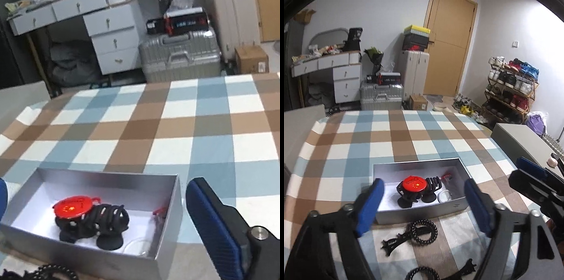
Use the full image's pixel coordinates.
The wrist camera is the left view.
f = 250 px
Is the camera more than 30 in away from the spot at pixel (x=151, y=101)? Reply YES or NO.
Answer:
NO.
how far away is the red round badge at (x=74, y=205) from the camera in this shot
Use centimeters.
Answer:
25.5 cm.
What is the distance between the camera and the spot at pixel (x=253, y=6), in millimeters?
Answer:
1340 mm.
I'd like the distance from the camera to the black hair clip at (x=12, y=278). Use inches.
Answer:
9.0 in.
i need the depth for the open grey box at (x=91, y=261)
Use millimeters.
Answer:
209 mm.
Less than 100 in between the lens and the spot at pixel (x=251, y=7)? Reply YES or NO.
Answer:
YES.
